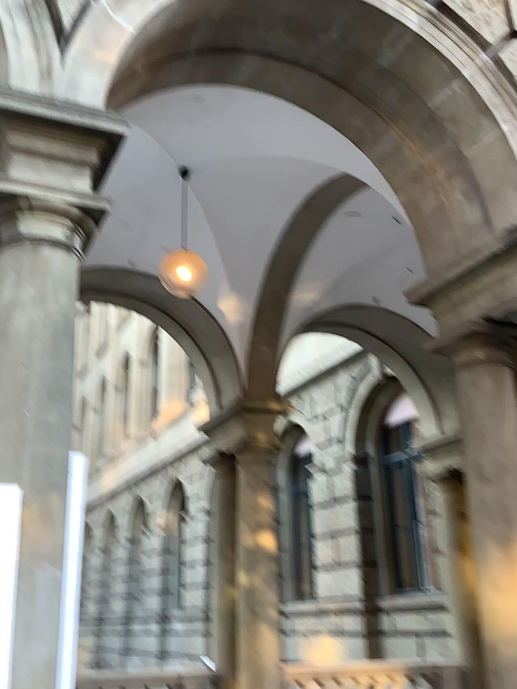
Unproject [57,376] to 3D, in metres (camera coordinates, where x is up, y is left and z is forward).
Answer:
(-0.13, 0.81, 3.17)

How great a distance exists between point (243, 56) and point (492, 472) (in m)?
2.92

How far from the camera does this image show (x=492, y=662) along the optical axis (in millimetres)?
4632

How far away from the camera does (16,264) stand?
326cm

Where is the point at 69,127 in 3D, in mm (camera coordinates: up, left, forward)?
(954, 833, 3392)

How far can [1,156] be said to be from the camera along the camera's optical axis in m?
3.39

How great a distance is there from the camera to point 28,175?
3315mm

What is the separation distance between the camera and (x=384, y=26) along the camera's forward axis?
469 cm

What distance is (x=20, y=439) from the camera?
3.11 meters

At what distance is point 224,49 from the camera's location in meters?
4.64

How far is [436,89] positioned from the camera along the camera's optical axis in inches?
190

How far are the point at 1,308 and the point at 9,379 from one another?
0.31 m

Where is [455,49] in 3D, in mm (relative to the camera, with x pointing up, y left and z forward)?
(1799, -1200, 4759)

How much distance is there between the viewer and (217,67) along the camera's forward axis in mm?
4729
